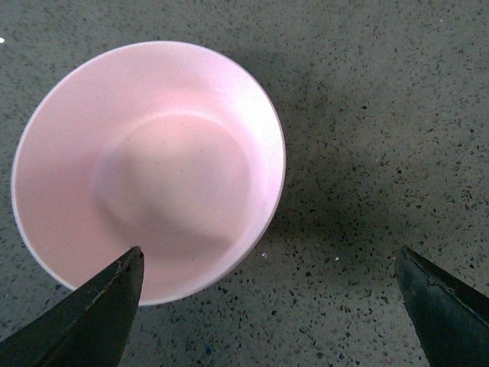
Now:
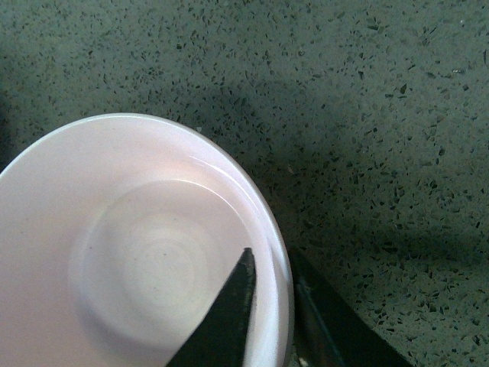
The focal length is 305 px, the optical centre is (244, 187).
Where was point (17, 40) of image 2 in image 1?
out of view
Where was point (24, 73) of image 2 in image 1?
out of view
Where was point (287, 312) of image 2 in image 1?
moved
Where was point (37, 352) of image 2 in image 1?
out of view
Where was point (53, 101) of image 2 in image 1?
out of view
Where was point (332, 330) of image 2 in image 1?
on the gripper
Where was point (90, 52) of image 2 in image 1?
out of view
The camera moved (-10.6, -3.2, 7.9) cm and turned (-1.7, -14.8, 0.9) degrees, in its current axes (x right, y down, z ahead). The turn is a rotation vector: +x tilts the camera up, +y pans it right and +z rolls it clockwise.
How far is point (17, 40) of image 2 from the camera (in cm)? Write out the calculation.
Same point in image 1: out of view, so can't triangulate
Depth ~ 19.9 cm
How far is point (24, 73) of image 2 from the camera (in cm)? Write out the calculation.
Same point in image 1: out of view, so can't triangulate
Depth ~ 19.0 cm
